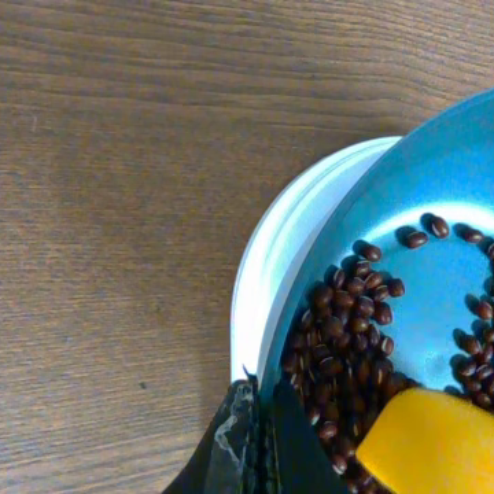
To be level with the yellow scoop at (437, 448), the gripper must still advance 0.7 cm.
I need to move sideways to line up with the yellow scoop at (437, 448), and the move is 4.2 cm to the right.
